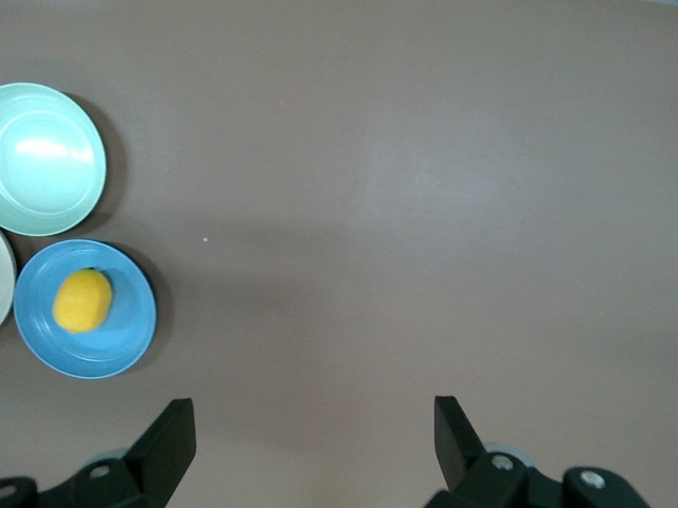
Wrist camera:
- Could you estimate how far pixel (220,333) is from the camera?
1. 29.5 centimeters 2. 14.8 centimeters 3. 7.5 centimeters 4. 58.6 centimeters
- 4
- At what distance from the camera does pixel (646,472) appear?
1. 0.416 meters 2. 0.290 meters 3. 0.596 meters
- 3
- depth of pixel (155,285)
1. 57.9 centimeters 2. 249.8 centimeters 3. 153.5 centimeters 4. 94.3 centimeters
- 1
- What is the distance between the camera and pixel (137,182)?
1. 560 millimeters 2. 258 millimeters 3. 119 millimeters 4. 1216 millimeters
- 1
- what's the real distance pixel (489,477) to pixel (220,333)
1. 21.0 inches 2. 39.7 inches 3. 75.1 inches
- 1
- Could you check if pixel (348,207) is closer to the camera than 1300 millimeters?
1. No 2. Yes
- 2
